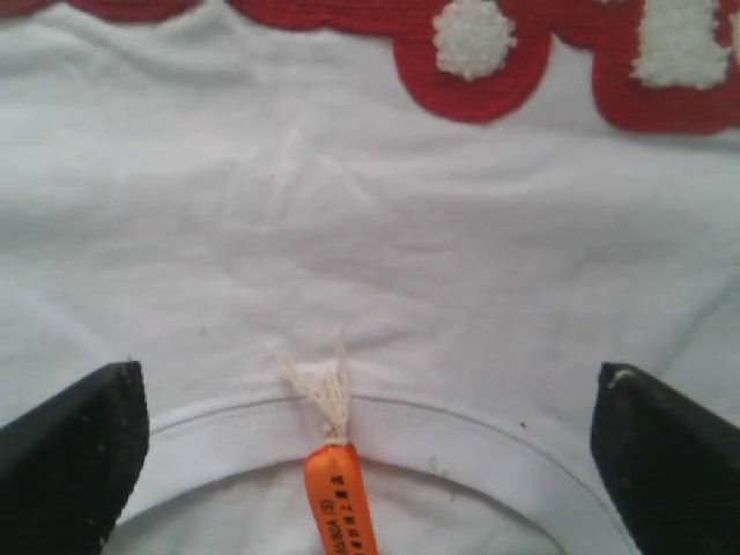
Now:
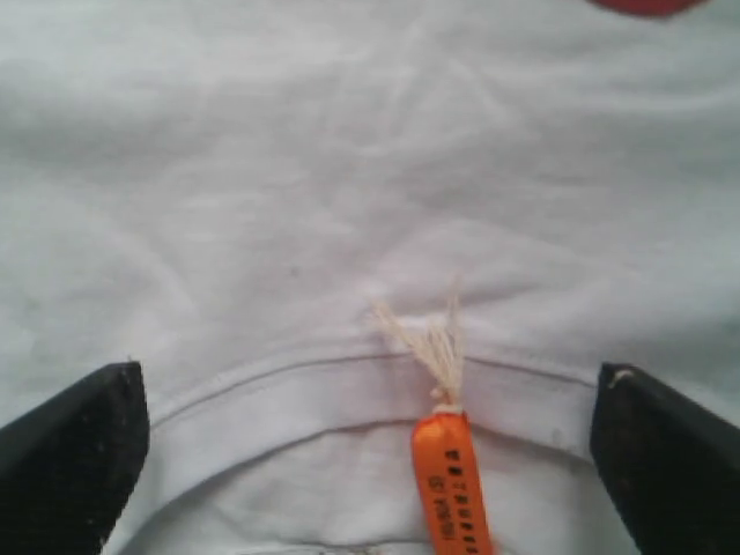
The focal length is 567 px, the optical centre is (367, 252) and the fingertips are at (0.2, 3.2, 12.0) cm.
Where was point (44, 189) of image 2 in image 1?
out of view
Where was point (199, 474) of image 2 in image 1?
[129, 511]
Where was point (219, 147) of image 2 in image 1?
[133, 229]
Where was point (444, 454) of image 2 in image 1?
[331, 480]
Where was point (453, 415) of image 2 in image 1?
[338, 446]
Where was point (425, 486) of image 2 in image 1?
[318, 509]
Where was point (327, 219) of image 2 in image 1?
[231, 285]
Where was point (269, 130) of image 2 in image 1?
[175, 214]
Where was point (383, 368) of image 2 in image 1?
[284, 410]
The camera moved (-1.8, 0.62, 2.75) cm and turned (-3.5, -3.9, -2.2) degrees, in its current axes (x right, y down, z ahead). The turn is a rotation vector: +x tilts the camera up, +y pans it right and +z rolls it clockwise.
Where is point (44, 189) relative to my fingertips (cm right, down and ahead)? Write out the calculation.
Same point in image 1: out of view, so can't triangulate
Depth by eye ~ 13.5 cm
Right of the camera = (x - centre x) * depth / focal length = (44 - 367) * 13.5 / 567 = -7.7 cm
Down from the camera = (y - centre y) * depth / focal length = (189 - 252) * 13.5 / 567 = -1.5 cm
From the fingertips = (right, down, depth) - fingertips = (-7.7, -1.5, 13.5) - (0.2, 3.2, 12.0) = (-7.9, -4.7, 1.5) cm
Between the fingers? no
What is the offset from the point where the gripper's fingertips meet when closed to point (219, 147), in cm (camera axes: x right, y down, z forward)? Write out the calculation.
Same point in image 1: (133, 229)
Lens distortion: small
With the camera's turn undone = (133, 229) rotated by (3.5, 3.9, 2.2) degrees = (178, 187)
Parallax in x = 178 - 219 = -41 px
Pixels from centre = 178 - 367 = -189 px
Depth = (focal length * move right - pixels from centre * move ahead) / parallax = (567 * (-1.8) - (-189) * 2.75) / (-41) = (-1020.6 - (-519.75)) / (-41) = -500.85 / (-41) = 12.2 cm
Right of the camera = (x - centre x) * depth / focal length = (219 - 367) * 12.2 / 567 = -3.2 cm
Down from the camera = (y - centre y) * depth / focal length = (147 - 252) * 12.2 / 567 = -2.3 cm
From the fingertips = (right, down, depth) - fingertips = (-3.2, -2.3, 12.2) - (0.2, 3.2, 12.0) = (-3.4, -5.5, 0.2) cm
Between the fingers? no
